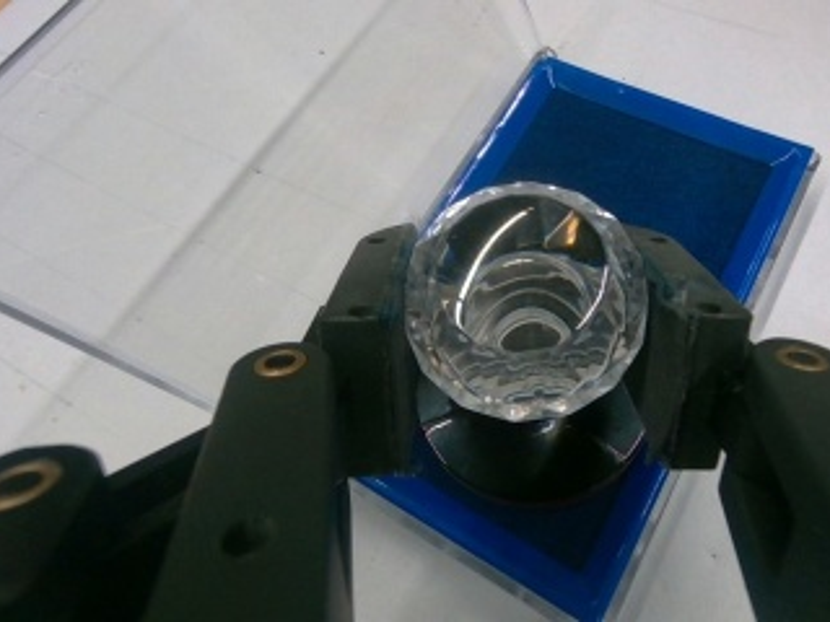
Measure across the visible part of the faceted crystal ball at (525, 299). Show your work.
Actual size ≈ 4.2 cm
Opposite edges: (525, 185), (525, 418)
Size in the image = 418 - 185 = 233 px
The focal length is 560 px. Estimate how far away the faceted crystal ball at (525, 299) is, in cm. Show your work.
Depth = focal length · actual size / size in the image = 560 · 4.2 / 233 = 10.1 cm
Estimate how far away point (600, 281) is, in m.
0.100
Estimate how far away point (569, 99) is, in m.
0.166
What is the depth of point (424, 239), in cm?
10.3
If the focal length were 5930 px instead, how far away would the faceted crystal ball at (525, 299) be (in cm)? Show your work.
Depth = focal length · actual size / size in the image = 5930 · 4.2 / 233 = 106.9 cm
